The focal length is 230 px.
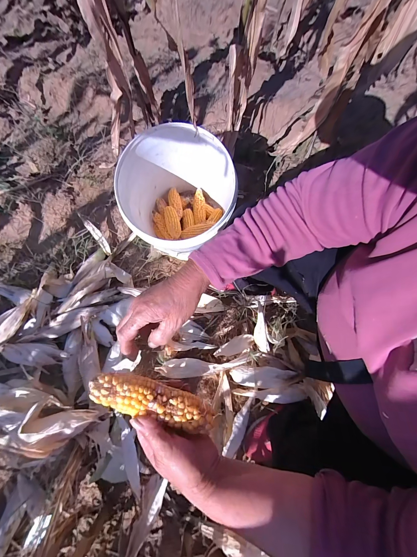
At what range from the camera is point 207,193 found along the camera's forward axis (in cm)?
91.1

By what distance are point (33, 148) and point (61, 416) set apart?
3.714ft

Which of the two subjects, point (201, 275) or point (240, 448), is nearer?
point (201, 275)

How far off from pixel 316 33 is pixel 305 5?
25.2 cm

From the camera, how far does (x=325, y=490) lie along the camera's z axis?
26.9cm

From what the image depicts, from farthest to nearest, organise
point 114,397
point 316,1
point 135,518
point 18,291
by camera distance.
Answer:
point 316,1 > point 18,291 > point 135,518 > point 114,397

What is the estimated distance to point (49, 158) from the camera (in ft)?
3.533

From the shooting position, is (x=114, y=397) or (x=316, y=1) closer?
(x=114, y=397)

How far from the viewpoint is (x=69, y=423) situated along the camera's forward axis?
572 millimetres

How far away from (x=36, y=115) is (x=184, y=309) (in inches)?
59.71

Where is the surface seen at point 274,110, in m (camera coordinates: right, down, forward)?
(0.306, -0.773, 1.066)

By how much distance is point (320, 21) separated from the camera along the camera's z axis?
1.463m

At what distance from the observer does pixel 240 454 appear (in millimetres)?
663

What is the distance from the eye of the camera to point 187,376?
76.4cm

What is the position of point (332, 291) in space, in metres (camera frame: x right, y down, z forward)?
(0.198, 0.021, 0.367)

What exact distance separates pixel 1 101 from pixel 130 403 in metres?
1.652

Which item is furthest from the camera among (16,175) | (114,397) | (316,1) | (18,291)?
(316,1)

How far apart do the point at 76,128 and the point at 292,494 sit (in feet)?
5.081

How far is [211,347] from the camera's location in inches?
30.32

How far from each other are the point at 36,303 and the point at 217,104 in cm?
115.9

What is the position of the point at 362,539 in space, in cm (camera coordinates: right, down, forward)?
(15.3, 26.0, 23.0)

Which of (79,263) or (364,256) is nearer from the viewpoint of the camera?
(364,256)

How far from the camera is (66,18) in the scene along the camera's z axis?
1.293m
